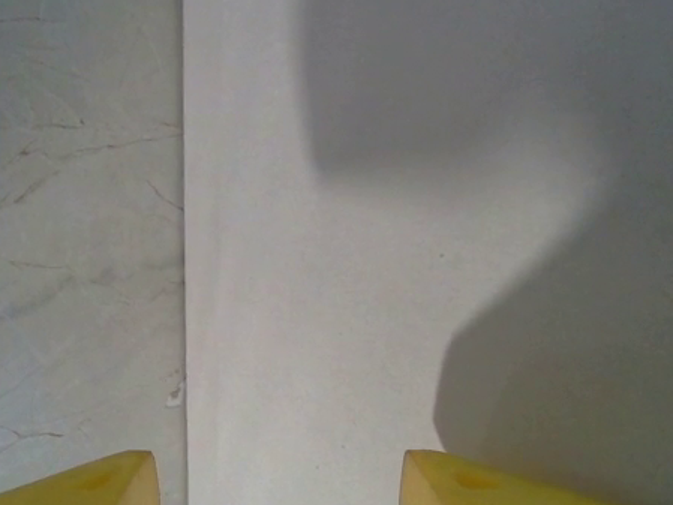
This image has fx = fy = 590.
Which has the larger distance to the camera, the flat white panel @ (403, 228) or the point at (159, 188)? point at (159, 188)
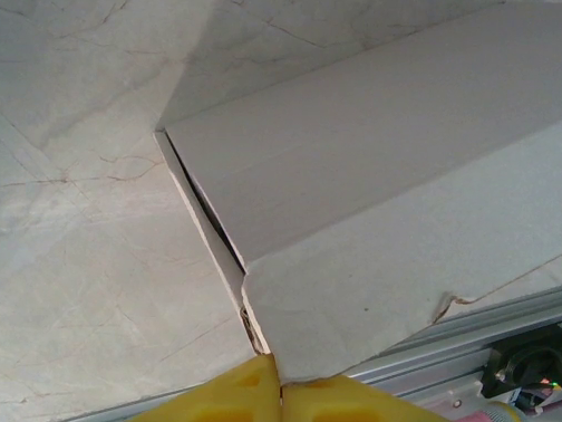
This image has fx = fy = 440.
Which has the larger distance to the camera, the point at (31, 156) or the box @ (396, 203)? point at (31, 156)
